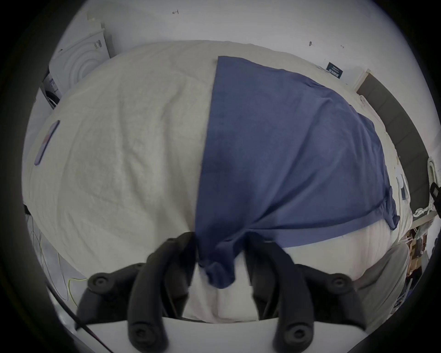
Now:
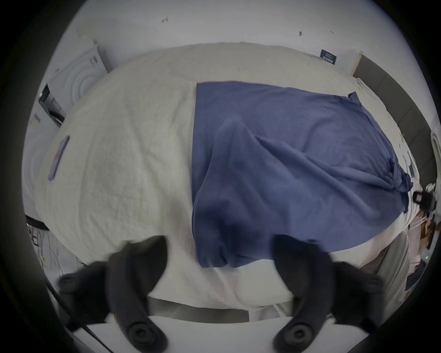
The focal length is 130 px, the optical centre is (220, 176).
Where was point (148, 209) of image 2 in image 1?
[124, 216]
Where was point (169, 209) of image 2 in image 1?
[146, 220]
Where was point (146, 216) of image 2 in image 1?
[122, 223]
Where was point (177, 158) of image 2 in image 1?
[160, 162]
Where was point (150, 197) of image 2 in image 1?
[127, 203]
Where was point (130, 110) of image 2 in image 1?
[121, 100]
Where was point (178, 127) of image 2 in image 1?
[167, 126]
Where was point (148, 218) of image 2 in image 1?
[124, 226]
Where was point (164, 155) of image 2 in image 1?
[147, 157]
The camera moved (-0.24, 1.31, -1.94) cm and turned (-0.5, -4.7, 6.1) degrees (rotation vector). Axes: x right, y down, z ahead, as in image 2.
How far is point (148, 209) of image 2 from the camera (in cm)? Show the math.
Same point in image 1: (124, 216)
Lens distortion: too large to triangulate
Depth ≈ 14.2 cm
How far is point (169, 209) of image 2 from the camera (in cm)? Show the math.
Same point in image 1: (146, 220)
Lens distortion: too large to triangulate
Depth ≈ 14.2 cm
